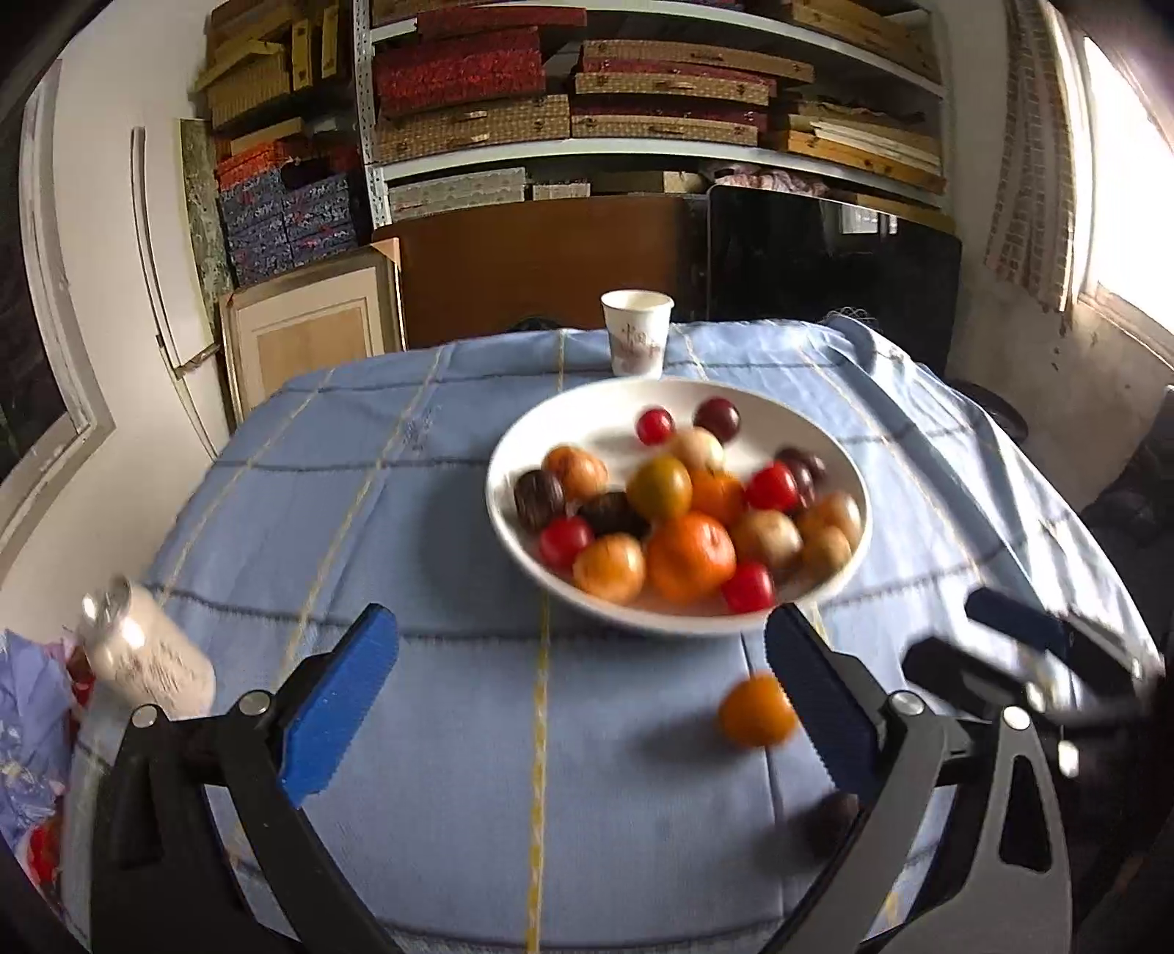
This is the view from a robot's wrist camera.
- greater camera distance (the small red round fruit seen at (748, 591), the white bowl): The white bowl.
- width across the orange fruit seen at (690, 551): 47 mm.
- the paper cup distance from viewpoint: 420 mm.
